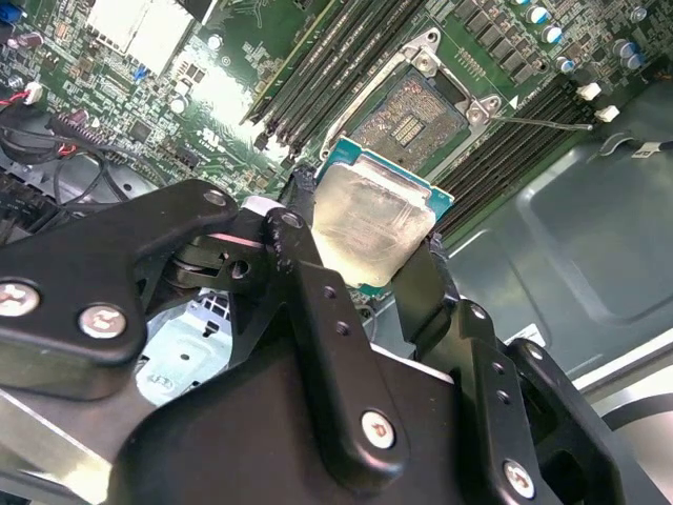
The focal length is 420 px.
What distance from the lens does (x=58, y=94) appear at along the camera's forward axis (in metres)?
0.257

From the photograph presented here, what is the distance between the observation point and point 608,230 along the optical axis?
0.222m

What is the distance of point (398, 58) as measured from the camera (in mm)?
241

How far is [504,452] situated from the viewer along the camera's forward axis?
0.229ft

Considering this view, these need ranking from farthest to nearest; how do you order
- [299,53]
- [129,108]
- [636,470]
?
[129,108], [299,53], [636,470]

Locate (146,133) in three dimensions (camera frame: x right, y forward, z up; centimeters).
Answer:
(-12.3, 27.1, 7.7)

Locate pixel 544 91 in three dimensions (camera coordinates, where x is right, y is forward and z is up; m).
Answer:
(0.127, 0.250, 0.097)

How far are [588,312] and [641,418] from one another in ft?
0.562

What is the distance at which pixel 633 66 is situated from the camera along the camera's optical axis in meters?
0.240

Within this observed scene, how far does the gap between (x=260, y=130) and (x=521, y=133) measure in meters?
0.167

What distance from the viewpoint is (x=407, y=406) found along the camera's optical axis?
0.257 ft

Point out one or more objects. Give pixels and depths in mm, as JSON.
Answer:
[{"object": "thin metal lever", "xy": [547, 123], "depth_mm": 258}, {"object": "cpu", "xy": [373, 225], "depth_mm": 144}]

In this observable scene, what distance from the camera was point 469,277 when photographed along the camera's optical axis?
0.940 feet

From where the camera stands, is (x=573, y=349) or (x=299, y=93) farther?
(x=299, y=93)

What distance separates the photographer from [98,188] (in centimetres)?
28.9

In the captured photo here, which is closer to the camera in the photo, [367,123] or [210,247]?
[210,247]

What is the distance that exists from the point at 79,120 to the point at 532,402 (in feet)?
0.962

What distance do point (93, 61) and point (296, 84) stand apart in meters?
0.121
